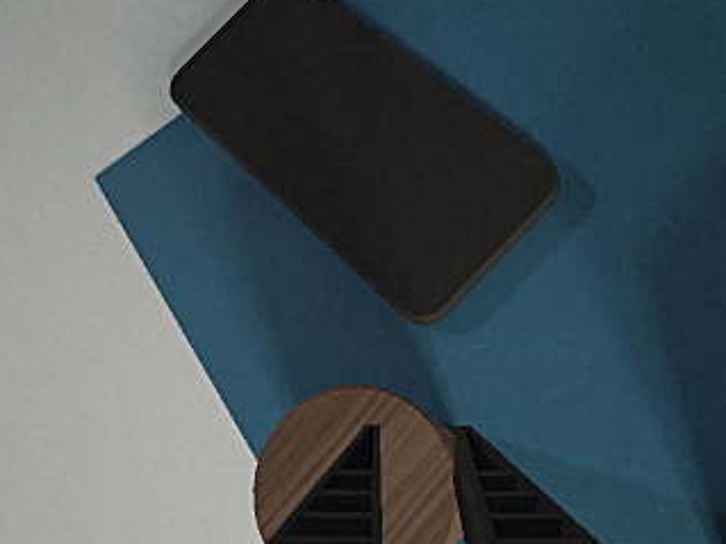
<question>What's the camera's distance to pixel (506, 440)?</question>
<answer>21.0 cm</answer>
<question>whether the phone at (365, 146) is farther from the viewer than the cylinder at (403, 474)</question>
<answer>yes</answer>
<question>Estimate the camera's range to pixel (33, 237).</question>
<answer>28.0 cm</answer>
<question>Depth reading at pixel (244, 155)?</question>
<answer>25.8 cm</answer>
